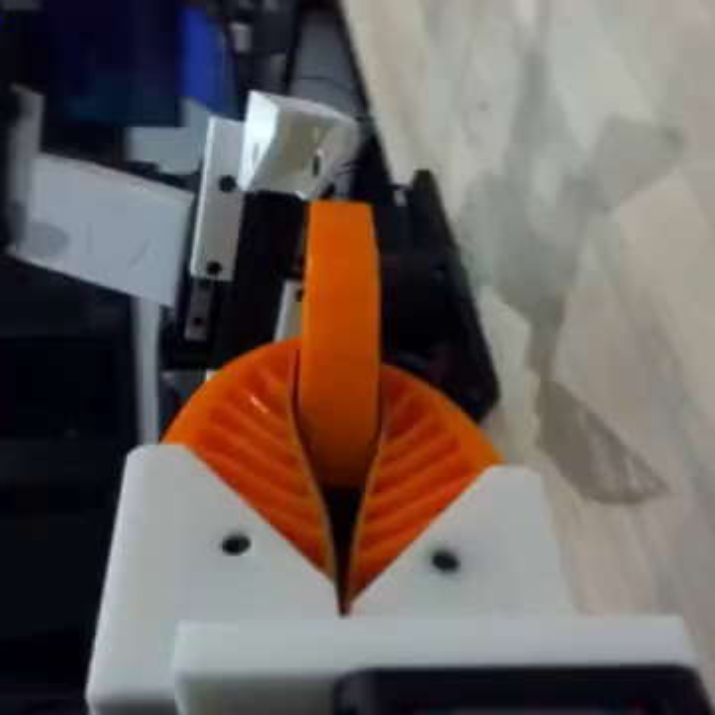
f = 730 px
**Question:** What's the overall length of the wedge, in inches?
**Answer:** Approx. 2.9 inches

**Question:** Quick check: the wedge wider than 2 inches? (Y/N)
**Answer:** N

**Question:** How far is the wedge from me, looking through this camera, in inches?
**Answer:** Approx. 7.0 inches

